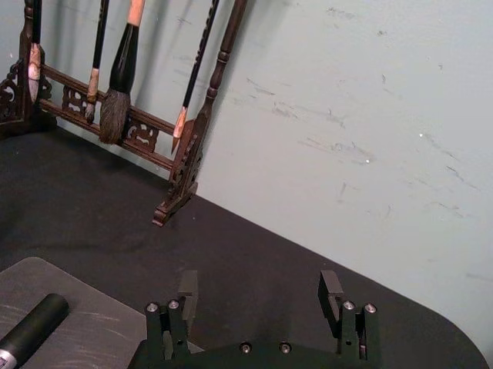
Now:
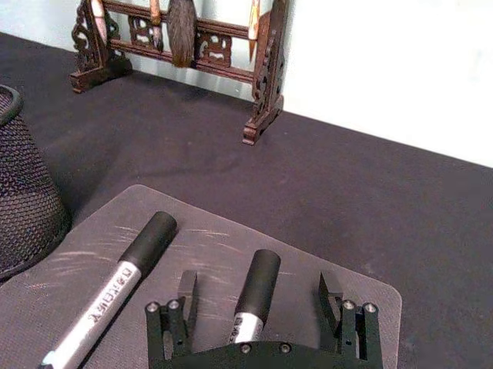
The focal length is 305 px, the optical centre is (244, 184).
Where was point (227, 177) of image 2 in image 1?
[130, 258]
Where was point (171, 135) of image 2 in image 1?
[82, 206]
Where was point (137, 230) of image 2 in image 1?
[23, 310]
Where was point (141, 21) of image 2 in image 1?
[76, 93]
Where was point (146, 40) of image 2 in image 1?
[78, 109]
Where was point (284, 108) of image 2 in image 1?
[197, 193]
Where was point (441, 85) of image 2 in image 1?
[319, 201]
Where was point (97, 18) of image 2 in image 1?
[31, 79]
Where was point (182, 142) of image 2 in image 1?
[93, 215]
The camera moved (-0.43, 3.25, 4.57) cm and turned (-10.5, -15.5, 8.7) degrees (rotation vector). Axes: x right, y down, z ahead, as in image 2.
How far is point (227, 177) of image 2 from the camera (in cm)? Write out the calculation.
In image 1: (130, 258)
Lens distortion: small
Corrected for the turn = (130, 258) rotated by (10.5, 15.5, -8.7) degrees = (226, 207)
Shift in y = 207 − 177 = 30 px
Pixels from centre = 207 − 184 = 23 px
Depth = (focal length × move down − pixels from centre × move ahead) / shift = (305 × 3.25 − 23 × 4.57) / 30 = (991.25 − 105.11) / 30 = 886.14 / 30 = 29.5 cm
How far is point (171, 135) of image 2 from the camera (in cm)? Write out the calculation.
In image 1: (82, 206)
Lens distortion: small
Corrected for the turn = (82, 206) rotated by (10.5, 15.5, -8.7) degrees = (177, 166)
Shift in y = 166 − 135 = 31 px
Pixels from centre = 166 − 184 = -18 px
Depth = (focal length × move down − pixels from centre × move ahead) / shift = (305 × 3.25 − (-18) × 4.57) / 31 = (991.25 − (-82.26)) / 31 = 1073.51 / 31 = 34.6 cm
